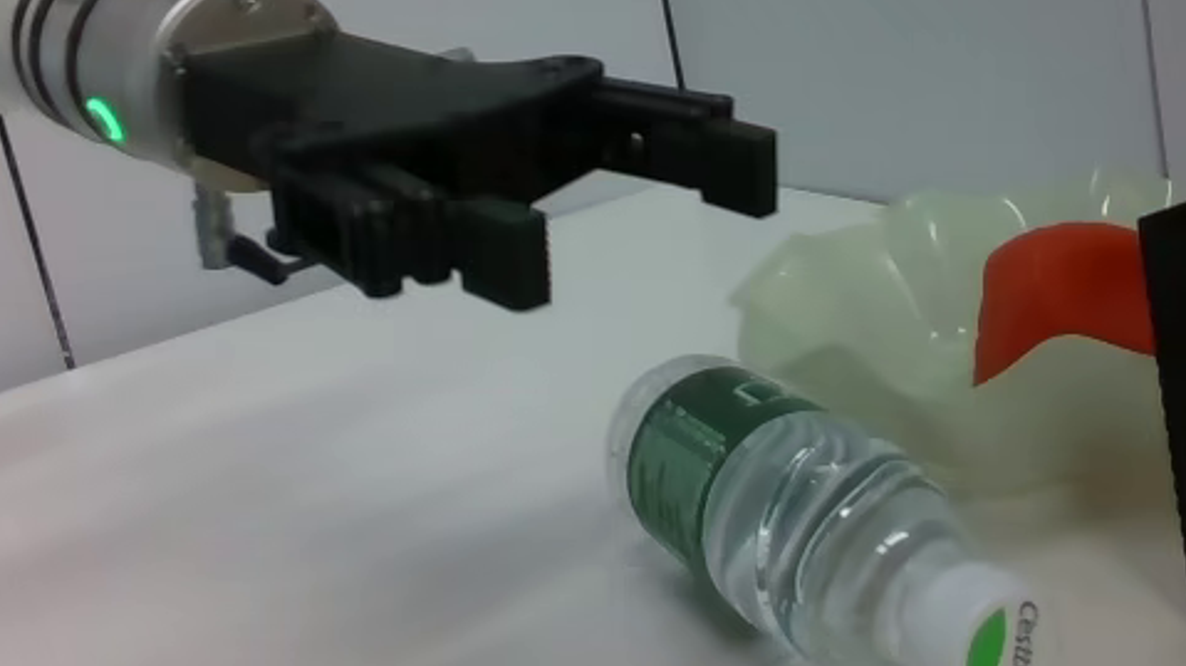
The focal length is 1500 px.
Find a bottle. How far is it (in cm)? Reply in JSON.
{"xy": [818, 533], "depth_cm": 37.1}
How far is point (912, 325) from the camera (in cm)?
59.1
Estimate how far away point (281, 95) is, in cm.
32.2
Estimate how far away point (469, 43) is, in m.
0.940
